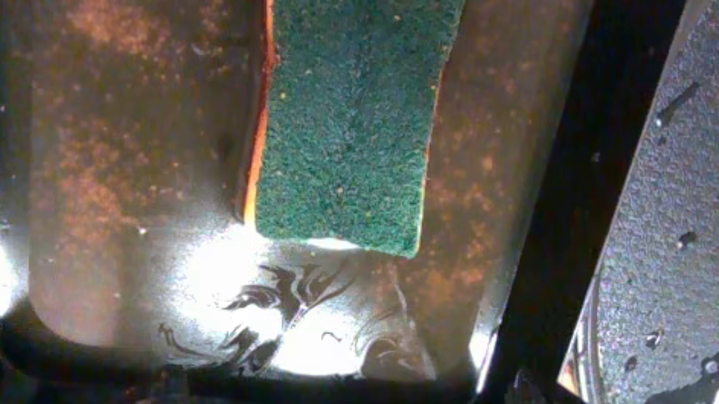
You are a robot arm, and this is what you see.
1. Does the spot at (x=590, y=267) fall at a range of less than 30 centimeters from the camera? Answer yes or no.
yes
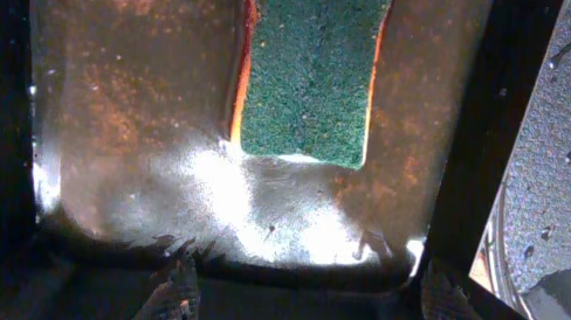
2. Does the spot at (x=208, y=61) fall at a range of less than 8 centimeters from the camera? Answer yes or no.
no
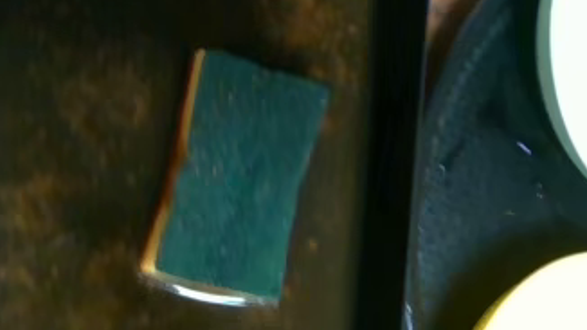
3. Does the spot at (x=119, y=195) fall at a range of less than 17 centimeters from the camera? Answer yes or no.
no
